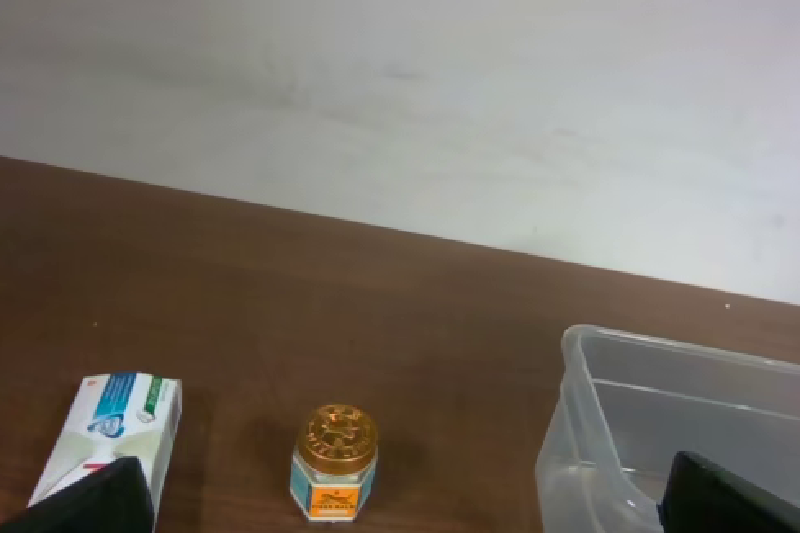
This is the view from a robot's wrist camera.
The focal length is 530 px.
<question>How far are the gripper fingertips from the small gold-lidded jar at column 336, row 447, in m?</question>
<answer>0.170 m</answer>
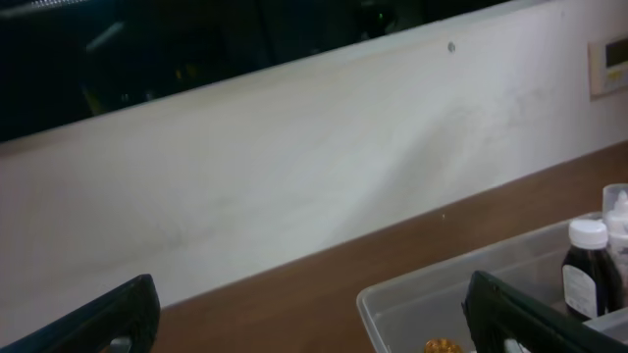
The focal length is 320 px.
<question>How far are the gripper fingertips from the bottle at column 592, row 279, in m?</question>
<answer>0.386 m</answer>
